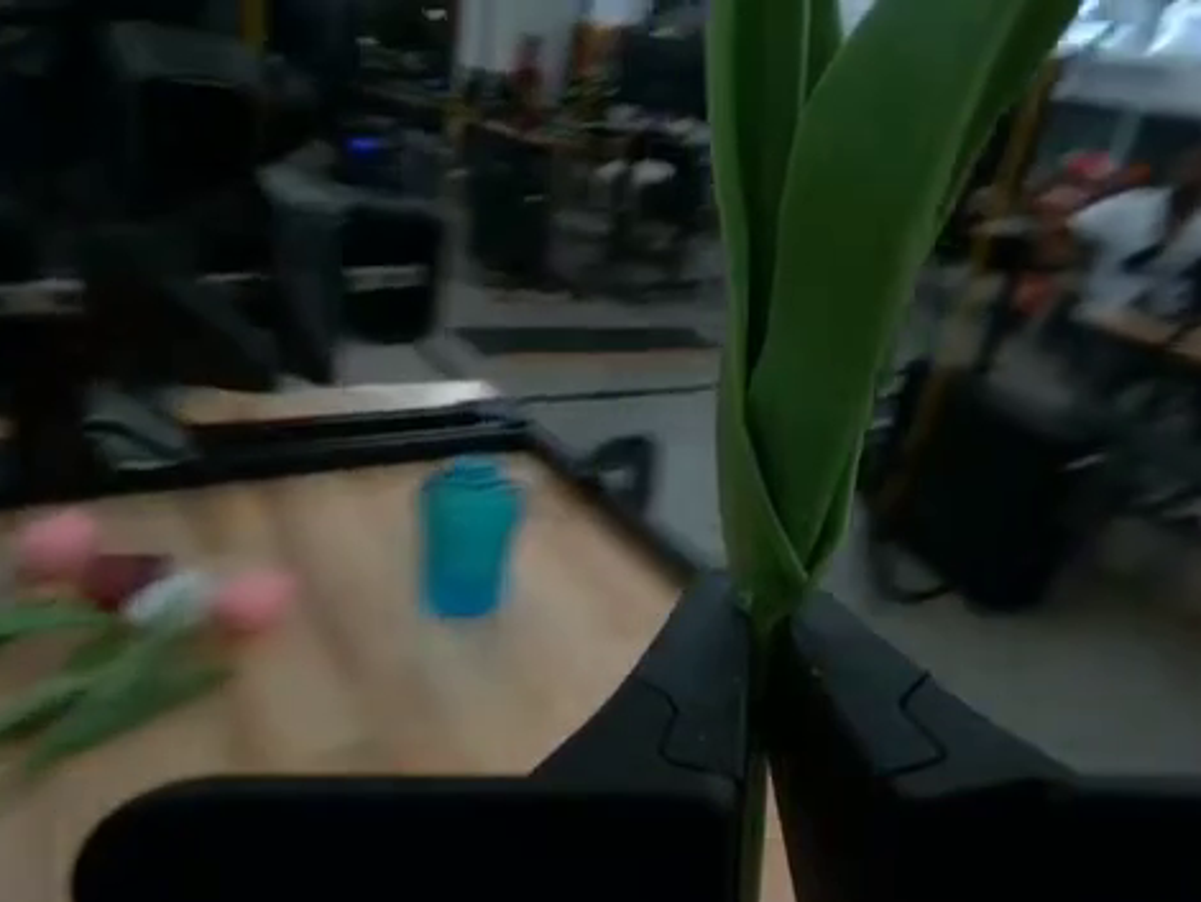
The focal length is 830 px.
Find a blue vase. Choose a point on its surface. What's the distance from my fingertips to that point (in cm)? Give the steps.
Where the fingertips would meet: at (757, 606), depth ≈ 10.9 cm
Blue vase: at (468, 496), depth ≈ 52.4 cm
Forward = object depth - fingertip depth = 52.4 - 10.9 = 41.5 cm
Right of the fingertips ≈ -14.2 cm
Down from the fingertips ≈ 0.2 cm
Total distance = sqrt(forward^2 + right^2 + down^2) = sqrt(41.5^2 + (-14.2)^2 + 0.2^2) = 43.9 cm
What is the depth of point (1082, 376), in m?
2.684
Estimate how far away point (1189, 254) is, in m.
2.595
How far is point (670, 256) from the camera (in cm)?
521.7
